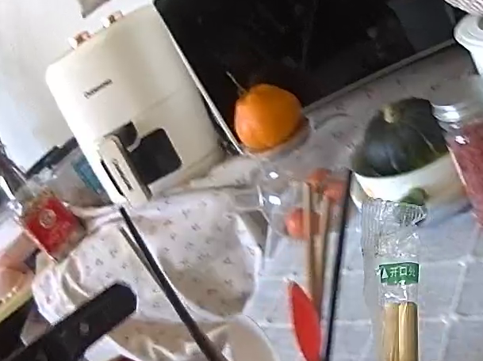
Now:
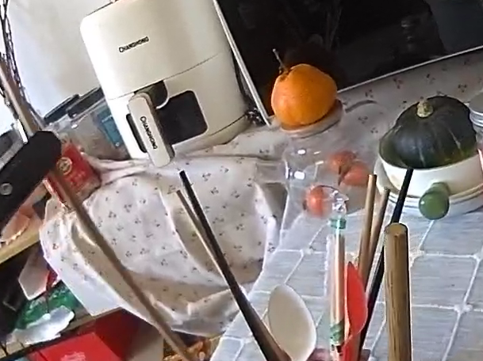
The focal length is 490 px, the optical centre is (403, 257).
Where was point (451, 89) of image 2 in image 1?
[422, 91]
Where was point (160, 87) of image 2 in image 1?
[130, 128]
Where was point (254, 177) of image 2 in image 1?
[232, 208]
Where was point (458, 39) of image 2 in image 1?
[426, 40]
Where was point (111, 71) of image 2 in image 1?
[81, 118]
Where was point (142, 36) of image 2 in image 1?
[105, 78]
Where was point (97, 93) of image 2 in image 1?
[72, 142]
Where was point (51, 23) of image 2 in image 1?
[23, 78]
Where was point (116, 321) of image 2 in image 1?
out of view
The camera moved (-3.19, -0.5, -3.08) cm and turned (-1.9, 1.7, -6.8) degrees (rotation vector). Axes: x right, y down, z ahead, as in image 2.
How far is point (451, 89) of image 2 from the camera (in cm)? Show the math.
Same point in image 1: (422, 91)
Lens distortion: too large to triangulate
Depth by eye ≈ 68.1 cm
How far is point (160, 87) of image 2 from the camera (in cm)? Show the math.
Same point in image 1: (130, 128)
Lens distortion: too large to triangulate
Depth by eye ≈ 63.5 cm
